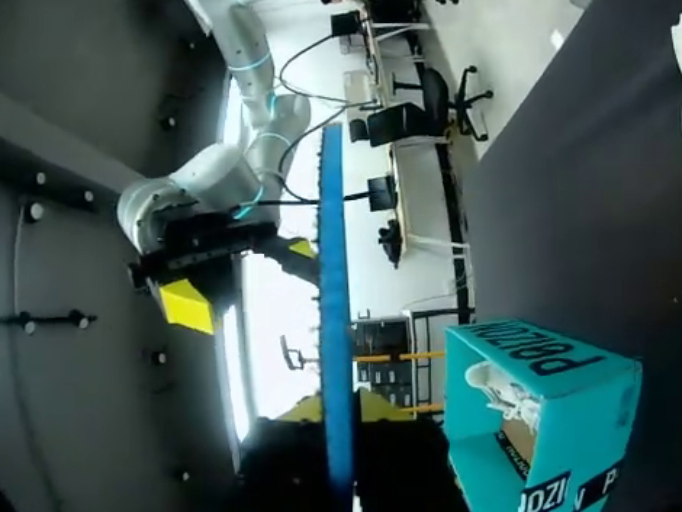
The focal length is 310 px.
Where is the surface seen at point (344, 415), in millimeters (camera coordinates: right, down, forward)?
(1, 34, 59)

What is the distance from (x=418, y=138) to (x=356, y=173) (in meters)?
0.851

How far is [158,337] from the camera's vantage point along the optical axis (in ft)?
9.541

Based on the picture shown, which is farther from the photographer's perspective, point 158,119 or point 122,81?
point 158,119

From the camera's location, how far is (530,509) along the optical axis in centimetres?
19.0

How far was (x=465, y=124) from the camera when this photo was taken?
2.312 m

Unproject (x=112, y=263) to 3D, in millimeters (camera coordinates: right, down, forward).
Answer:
(-2195, 20, 2339)

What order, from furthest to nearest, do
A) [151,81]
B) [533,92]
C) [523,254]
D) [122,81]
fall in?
[151,81] → [122,81] → [523,254] → [533,92]

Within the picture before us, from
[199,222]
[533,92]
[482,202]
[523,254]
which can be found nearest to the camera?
[199,222]

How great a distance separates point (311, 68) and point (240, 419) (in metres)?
4.321

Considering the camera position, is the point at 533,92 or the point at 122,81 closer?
the point at 533,92

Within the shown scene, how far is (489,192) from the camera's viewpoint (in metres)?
0.667

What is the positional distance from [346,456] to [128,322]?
3.274m

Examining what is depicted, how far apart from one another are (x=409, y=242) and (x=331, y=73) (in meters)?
2.398

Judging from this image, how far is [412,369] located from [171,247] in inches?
105.94

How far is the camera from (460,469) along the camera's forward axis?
459mm

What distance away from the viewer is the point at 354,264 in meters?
3.163

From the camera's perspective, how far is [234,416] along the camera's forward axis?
2760mm

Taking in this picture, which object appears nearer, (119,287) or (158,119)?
(119,287)

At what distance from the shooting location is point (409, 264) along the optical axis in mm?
3107

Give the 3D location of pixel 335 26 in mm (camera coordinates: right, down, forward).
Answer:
(-65, -3012, 3167)

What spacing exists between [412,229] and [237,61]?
2.956 m

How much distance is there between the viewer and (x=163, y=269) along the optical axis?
21.4 cm
